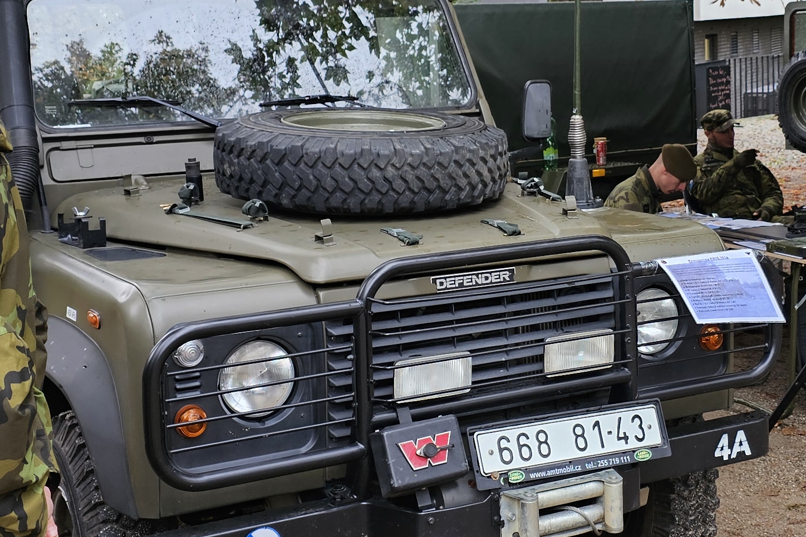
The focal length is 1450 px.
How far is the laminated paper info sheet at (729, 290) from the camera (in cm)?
397.3
